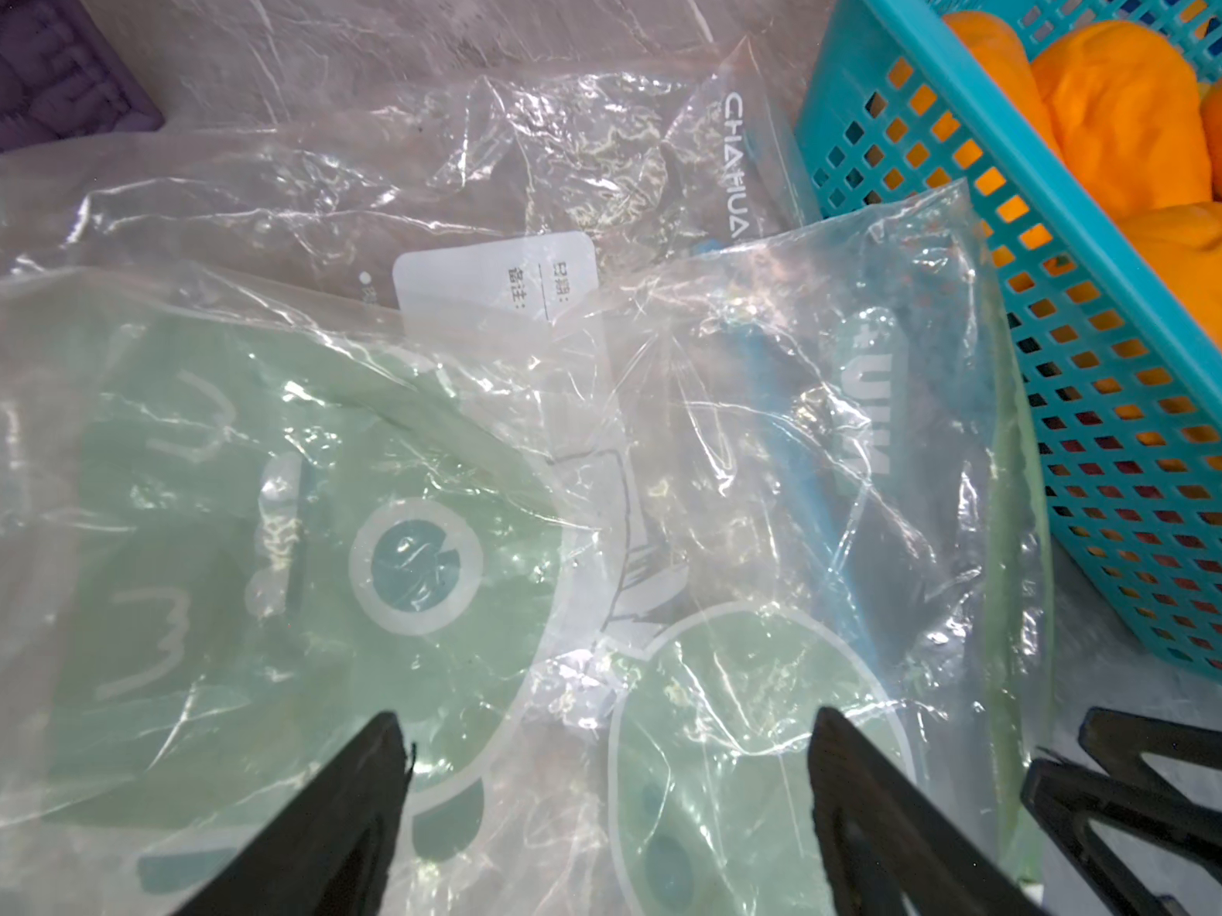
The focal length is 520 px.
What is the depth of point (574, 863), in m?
0.174
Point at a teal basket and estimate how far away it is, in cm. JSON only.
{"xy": [1207, 527], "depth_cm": 17.4}
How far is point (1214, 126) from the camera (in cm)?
21.9
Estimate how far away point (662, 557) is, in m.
0.196
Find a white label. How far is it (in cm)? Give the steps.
Position in the image: (526, 275)
Edges: (397, 298), (597, 270)
Apparent size = √((597 - 397)² + (298 - 270)²) = 202 px
True size ≈ 7.2 cm
Distance from the camera = focal length · true size / apparent size = 520 · 7.2 / 202 = 18.5 cm
